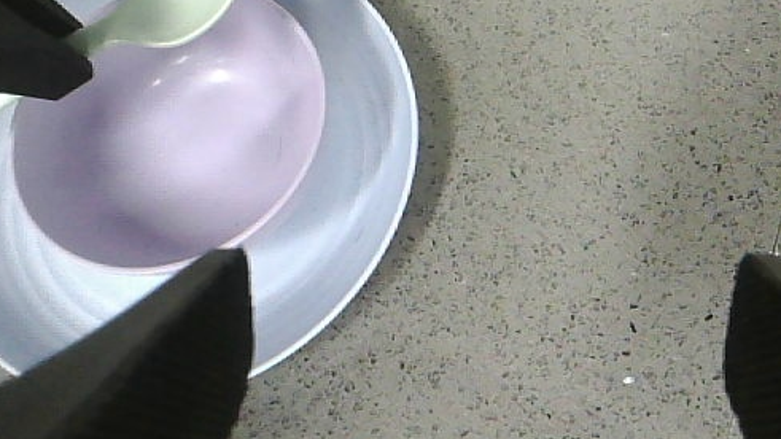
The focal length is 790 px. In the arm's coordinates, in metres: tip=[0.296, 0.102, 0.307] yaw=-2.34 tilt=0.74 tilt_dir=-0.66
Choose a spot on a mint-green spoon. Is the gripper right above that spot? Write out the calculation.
Mint-green spoon: pixel (177, 2)
Where the gripper would land: (541, 382)
Offset right in the picture ~ -0.142 m
Offset up in the picture ~ 0.138 m
Picture right, in the arm's axes = (cos(yaw), sin(yaw)) = (cos(-2.34), sin(-2.34)) = (-0.696, -0.718)
Picture up, in the arm's axes = (-sin(yaw), cos(yaw)) = (0.718, -0.696)
Move = offset right * picture right + offset up * picture up = -0.142 * (-0.696, -0.718) + 0.138 * (0.718, -0.696) = (0.198, 0.006) m
New position = tip + move = (0.296, 0.102) + (0.198, 0.006) = (0.494, 0.108) m
Length of the move = sqrt(0.198**2 + 0.006**2) = 0.198 m
Lined up (within 0.02 m)? 0.198 >= 0.02, so no
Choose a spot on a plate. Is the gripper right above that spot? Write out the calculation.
Plate: pixel (315, 255)
Where the gripper would land: (541, 382)
Offset right in the picture ~ -0.104 m
Offset up in the picture ~ 0.054 m
Picture right, in the arm's axes = (cos(yaw), sin(yaw)) = (cos(-2.34), sin(-2.34)) = (-0.696, -0.718)
Picture up, in the arm's axes = (-sin(yaw), cos(yaw)) = (0.718, -0.696)
Move = offset right * picture right + offset up * picture up = -0.104 * (-0.696, -0.718) + 0.054 * (0.718, -0.696) = (0.111, 0.037) m
New position = tip + move = (0.296, 0.102) + (0.111, 0.037) = (0.407, 0.139) m
Length of the move = sqrt(0.111**2 + 0.037**2) = 0.117 m
Lined up (within 0.02 m)? 0.117 >= 0.02, so no
